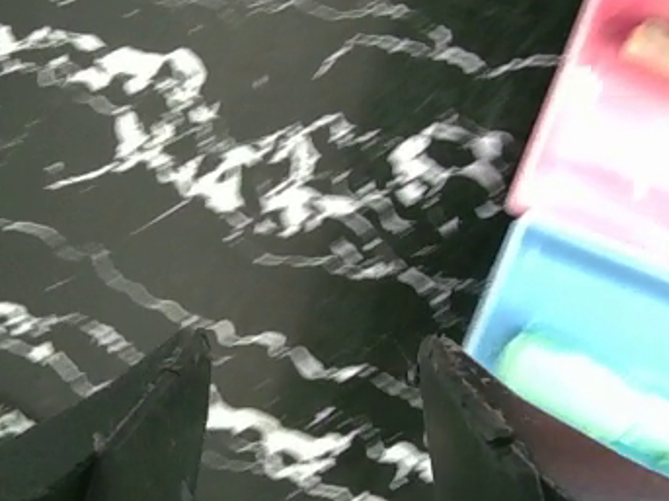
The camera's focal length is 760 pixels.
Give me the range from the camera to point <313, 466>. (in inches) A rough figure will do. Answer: Its depth is about 13 in.
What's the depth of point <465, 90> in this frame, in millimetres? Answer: It's about 292 mm away.
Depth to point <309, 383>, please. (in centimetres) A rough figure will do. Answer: Maybe 32 cm.
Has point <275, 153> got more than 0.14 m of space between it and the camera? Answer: yes
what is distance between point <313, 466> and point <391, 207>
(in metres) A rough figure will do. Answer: About 0.11 m apart.
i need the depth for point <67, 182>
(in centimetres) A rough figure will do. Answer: 35 cm or so.
